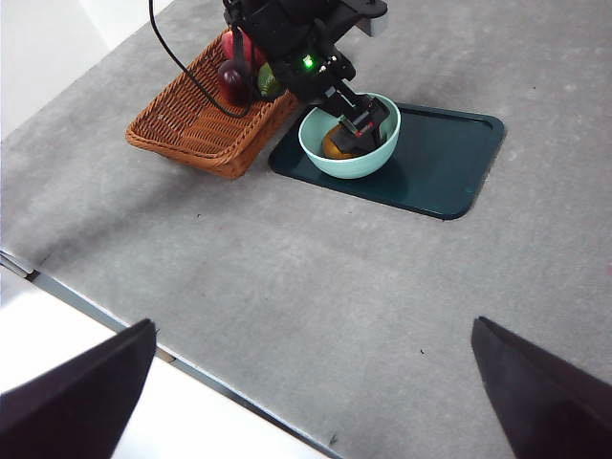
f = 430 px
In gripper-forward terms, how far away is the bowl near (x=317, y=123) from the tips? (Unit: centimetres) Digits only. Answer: 43.5
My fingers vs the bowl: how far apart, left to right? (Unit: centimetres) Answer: right: 0.5
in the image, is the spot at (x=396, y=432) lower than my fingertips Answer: yes
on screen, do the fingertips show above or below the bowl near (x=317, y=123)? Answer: below
